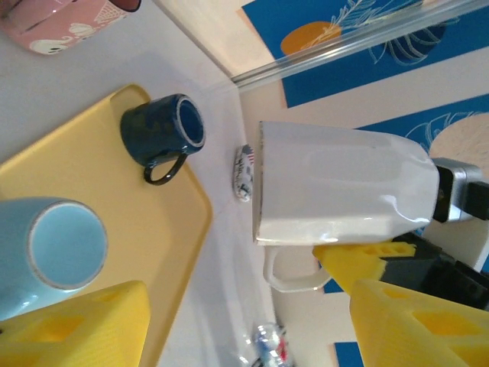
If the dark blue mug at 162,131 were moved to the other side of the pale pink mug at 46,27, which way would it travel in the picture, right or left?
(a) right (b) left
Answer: (b) left
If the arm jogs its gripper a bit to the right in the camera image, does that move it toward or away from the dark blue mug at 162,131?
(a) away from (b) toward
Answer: (a) away from
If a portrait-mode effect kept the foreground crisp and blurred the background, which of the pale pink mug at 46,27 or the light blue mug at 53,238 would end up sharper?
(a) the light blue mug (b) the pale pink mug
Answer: (a) the light blue mug
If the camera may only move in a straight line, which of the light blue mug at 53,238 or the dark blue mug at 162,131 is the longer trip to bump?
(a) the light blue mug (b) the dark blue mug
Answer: (b) the dark blue mug
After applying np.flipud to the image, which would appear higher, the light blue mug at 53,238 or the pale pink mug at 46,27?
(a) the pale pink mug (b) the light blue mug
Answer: (b) the light blue mug
